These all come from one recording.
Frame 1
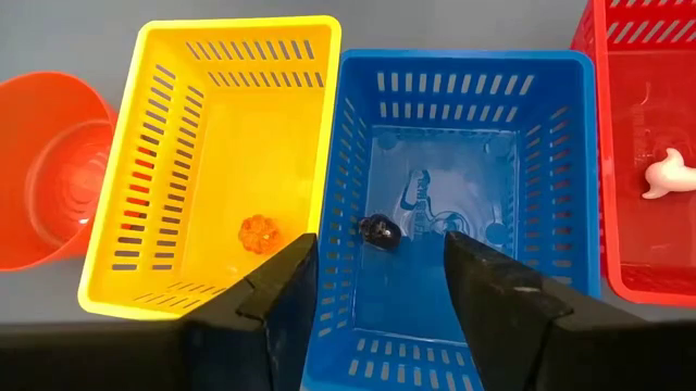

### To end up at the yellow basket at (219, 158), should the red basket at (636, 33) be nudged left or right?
Left.

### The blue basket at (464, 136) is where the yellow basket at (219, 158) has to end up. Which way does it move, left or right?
Right.

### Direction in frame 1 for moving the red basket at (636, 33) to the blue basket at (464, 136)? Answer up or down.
Down.

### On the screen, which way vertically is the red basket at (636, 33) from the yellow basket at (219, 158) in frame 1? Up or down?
Up.

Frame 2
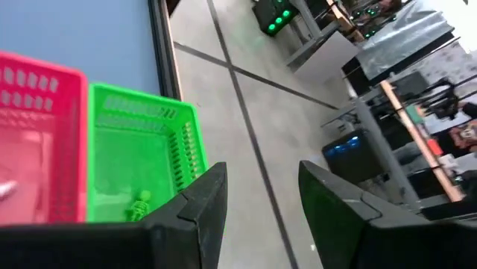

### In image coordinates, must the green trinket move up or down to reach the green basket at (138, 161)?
Up.

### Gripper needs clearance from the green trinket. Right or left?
Right.

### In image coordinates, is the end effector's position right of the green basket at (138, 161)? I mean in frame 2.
Yes.

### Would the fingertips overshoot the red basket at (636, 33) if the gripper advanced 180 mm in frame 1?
Yes.

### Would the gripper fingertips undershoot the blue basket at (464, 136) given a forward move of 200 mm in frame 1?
No.

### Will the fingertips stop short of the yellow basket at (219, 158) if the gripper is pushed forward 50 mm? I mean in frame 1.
Yes.

